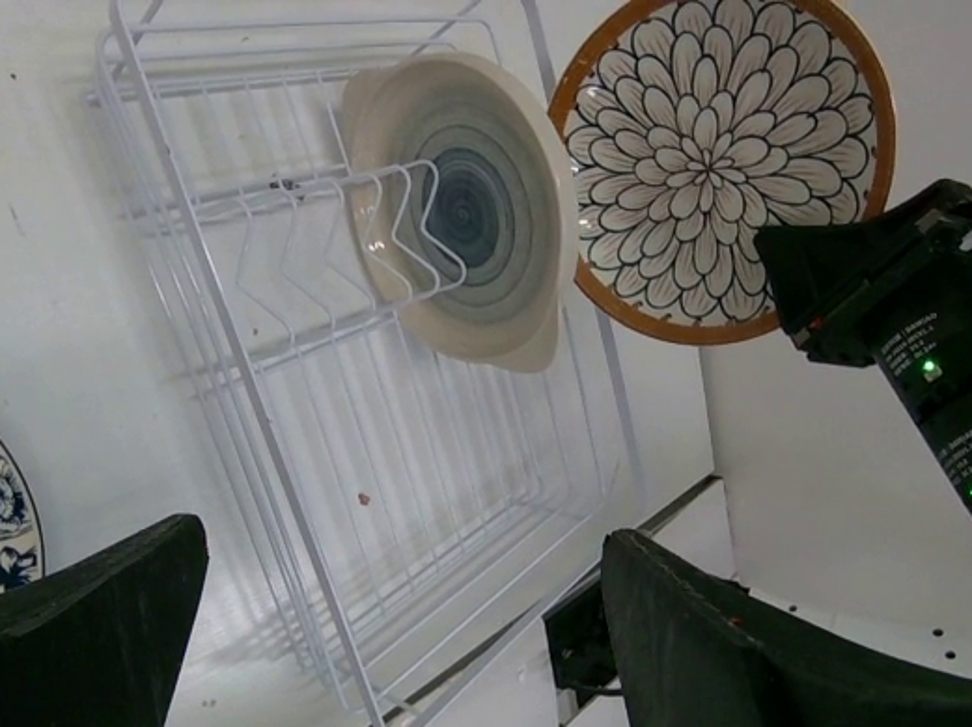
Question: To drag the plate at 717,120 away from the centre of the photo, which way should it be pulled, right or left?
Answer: right

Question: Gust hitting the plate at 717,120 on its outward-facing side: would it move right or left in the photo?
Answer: left

